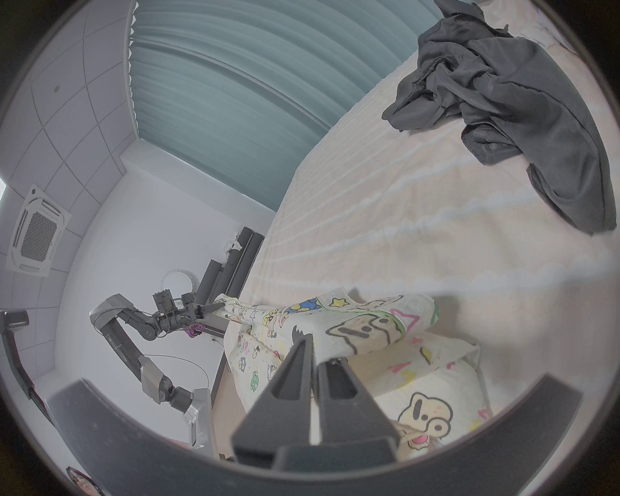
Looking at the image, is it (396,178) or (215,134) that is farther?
(215,134)

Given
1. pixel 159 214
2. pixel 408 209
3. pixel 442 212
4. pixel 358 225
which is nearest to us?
pixel 442 212

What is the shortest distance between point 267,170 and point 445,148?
6.749ft

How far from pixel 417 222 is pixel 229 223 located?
8.379 ft

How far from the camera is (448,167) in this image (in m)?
0.16

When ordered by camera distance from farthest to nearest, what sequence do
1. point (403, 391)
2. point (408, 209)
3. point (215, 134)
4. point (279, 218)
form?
point (215, 134)
point (279, 218)
point (408, 209)
point (403, 391)

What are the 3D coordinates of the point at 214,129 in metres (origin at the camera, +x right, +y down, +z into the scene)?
(-1.057, -1.313, 1.460)

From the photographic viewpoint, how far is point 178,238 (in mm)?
1996

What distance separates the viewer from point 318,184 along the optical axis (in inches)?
23.84

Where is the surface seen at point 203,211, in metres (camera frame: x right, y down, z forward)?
(-1.536, -0.527, 2.154)

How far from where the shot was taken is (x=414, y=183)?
0.20 m

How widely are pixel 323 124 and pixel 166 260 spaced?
8.376 feet

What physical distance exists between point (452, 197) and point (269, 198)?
250.3 cm

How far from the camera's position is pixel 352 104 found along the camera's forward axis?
40.15 inches

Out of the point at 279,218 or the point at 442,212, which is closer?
the point at 442,212

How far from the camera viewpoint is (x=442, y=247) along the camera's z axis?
138 mm

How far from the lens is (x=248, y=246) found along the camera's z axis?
233.2 cm

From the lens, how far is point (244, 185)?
7.414ft

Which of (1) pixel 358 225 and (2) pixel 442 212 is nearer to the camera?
(2) pixel 442 212

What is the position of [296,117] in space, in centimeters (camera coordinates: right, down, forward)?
(-11.5, -113.9, 123.1)

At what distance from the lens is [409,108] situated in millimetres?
204

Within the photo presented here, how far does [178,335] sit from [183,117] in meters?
2.82

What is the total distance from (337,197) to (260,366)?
422 mm
